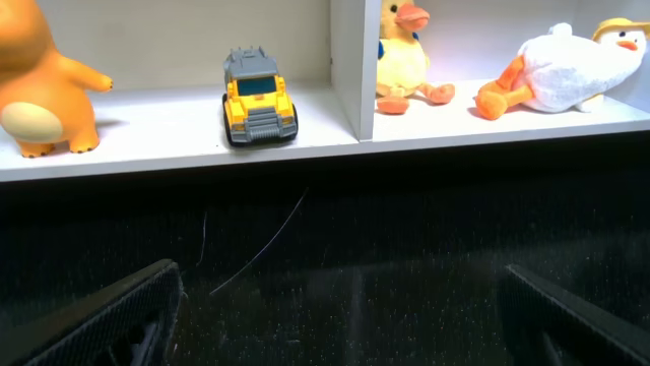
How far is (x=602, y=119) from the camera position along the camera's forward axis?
0.322 meters

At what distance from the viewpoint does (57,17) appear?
1.225 ft

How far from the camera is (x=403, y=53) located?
1.137 feet

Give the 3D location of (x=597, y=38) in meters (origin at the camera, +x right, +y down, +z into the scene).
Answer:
(0.287, -0.149, 0.335)

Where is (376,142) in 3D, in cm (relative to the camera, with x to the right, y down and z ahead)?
(5.1, -3.6, 29.1)

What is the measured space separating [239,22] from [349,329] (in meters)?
0.356

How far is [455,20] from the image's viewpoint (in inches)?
15.69

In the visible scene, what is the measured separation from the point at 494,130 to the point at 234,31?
31.1 cm

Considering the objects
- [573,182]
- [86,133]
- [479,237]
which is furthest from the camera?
[573,182]

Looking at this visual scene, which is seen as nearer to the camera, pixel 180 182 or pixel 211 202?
pixel 211 202

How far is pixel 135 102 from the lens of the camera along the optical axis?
0.393 metres

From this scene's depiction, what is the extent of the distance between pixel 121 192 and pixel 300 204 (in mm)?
228

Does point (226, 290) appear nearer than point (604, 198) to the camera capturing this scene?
Yes

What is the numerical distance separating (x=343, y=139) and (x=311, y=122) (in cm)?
4.9

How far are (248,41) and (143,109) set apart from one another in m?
0.148

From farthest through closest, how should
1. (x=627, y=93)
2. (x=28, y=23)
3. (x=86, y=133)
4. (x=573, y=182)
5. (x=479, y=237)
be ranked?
(x=573, y=182) > (x=627, y=93) > (x=479, y=237) > (x=86, y=133) > (x=28, y=23)

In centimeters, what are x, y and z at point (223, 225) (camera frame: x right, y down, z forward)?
(-10.0, 4.4, 35.1)

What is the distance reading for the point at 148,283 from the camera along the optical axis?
8.4 centimetres

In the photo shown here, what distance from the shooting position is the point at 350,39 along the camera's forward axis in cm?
29.5

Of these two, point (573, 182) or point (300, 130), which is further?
point (573, 182)

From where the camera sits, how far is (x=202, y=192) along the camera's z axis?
404mm

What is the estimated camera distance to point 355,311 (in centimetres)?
25.8

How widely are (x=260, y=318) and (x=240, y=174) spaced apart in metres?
0.218
